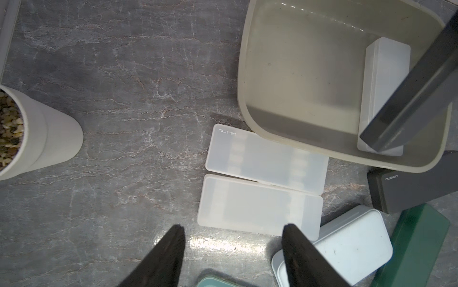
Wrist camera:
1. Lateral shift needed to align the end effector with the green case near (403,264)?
Right: 29.8 cm.
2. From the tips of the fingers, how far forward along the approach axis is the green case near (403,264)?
9.5 cm.
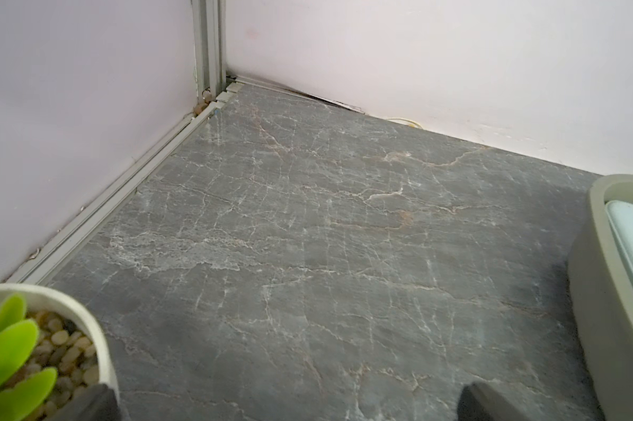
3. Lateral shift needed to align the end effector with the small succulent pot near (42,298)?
Left: 8.8 cm.
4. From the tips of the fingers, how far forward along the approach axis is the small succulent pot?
4.0 cm.
